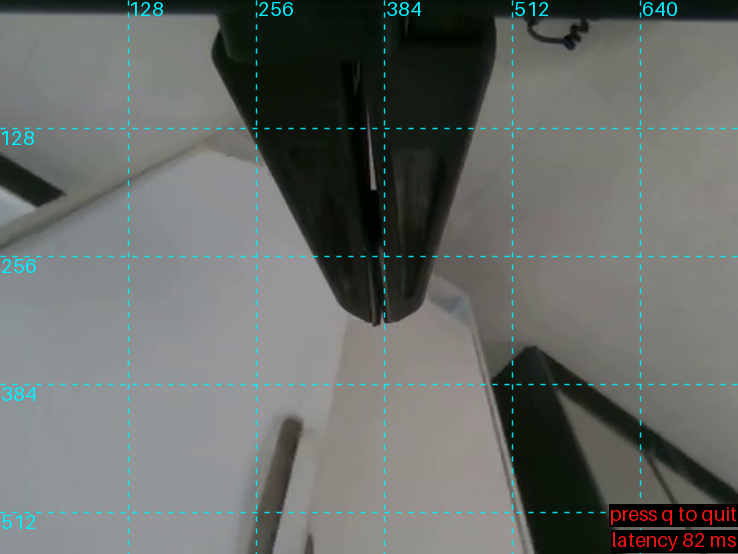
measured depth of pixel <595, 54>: 89.7cm.
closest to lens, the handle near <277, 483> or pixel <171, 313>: The handle near <277, 483>.
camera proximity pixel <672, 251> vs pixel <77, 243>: Pixel <77, 243>.
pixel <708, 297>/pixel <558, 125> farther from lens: Pixel <708, 297>.
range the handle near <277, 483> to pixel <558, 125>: 85.8cm.
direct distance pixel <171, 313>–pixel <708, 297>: 117.1cm.
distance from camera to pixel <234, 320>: 47.7cm.
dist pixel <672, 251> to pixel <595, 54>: 47.0cm.
